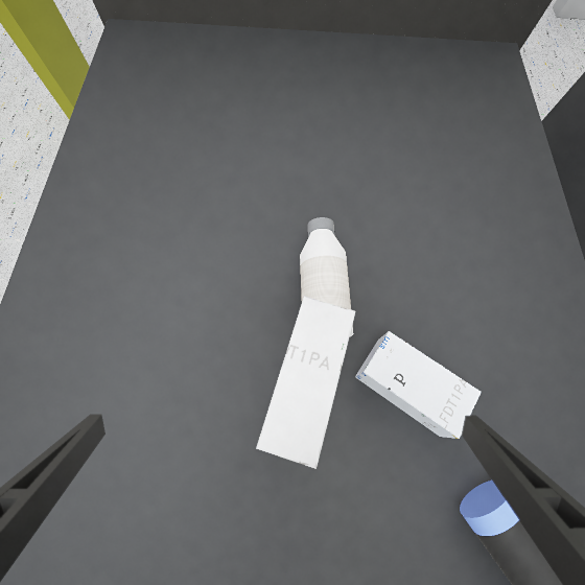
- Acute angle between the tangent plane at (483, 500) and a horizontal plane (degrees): 90 degrees
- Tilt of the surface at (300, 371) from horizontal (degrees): 0 degrees
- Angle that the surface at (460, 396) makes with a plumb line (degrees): 90 degrees
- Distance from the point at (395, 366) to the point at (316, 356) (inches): 7 inches
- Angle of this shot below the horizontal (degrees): 69 degrees
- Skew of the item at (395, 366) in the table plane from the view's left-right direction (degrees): 35 degrees
